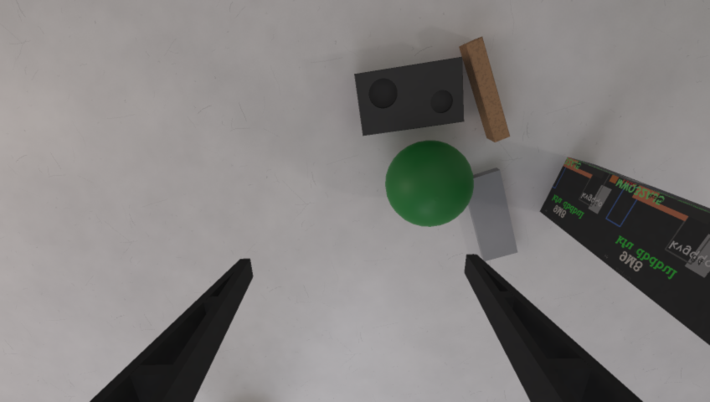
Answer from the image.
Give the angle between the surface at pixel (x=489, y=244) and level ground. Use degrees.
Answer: 0
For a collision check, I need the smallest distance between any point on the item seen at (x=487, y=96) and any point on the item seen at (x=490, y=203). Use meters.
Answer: 0.028
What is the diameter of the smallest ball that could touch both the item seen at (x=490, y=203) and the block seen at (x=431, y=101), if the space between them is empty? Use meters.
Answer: 0.052
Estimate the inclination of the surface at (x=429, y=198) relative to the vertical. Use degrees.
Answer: 82
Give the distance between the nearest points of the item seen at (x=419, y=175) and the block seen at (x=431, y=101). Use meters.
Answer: 0.010
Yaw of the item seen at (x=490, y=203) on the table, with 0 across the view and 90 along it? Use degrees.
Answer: 70
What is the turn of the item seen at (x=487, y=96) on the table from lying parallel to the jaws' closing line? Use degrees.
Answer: 68
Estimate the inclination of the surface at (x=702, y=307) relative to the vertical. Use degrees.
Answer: 0
